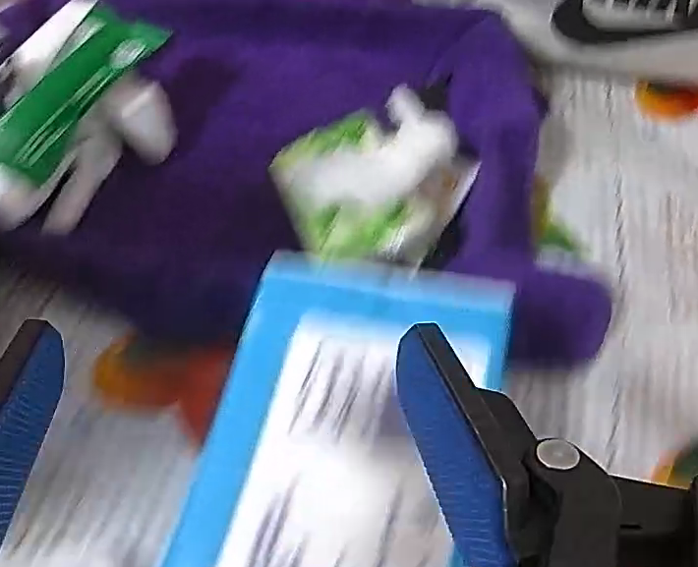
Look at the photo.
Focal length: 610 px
The surface at [560, 481] or the blue box near [318, 490]: which one is farther away from the camera? -> The blue box near [318, 490].
I'm wondering how far the surface at [146, 214] is from the blue box near [318, 490]. I need it in millimeters. -> Approx. 186 millimetres.
how far apart the surface at [693, 338] and the surface at [188, 426]
I need it in millimeters. -> Approx. 232 millimetres.
Checking: how far is the surface at [81, 481] from my camera right now in millimeters? -> Approx. 229 millimetres.
Please report the distance between the lens and the surface at [188, 426]. I need it in millimeters. -> Approx. 244 millimetres.
